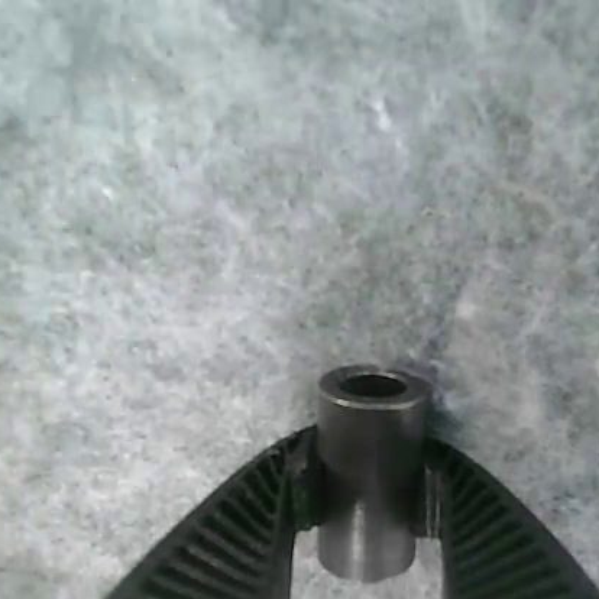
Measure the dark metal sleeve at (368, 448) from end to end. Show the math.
Physical size ≈ 3.7 cm
Edge pixels: (356, 577), (376, 370)
Apparent size = √((376 − 356)² + (577 − 370)²) = 208 px
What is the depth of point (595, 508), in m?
0.128
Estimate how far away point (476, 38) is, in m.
0.103
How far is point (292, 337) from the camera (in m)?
0.120
